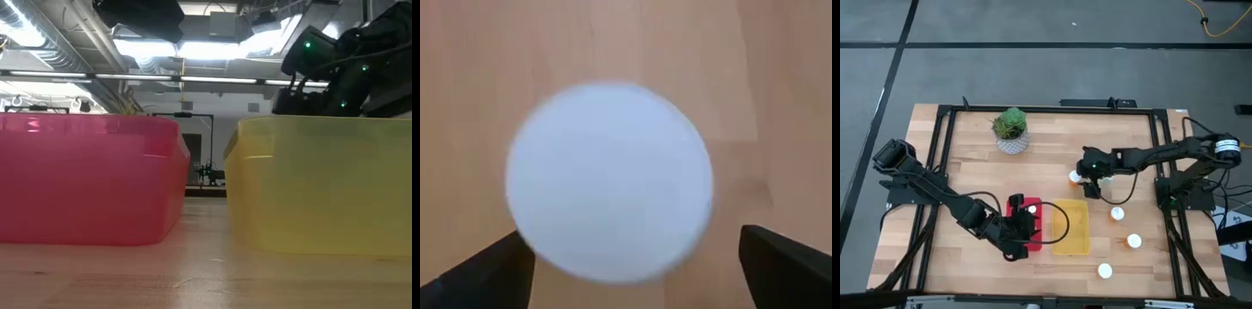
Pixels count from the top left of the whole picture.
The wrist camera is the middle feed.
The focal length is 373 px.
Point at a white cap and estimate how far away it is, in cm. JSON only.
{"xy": [608, 182], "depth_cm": 8.1}
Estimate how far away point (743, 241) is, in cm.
10.6
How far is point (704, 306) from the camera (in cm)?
14.2
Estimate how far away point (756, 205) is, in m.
0.154
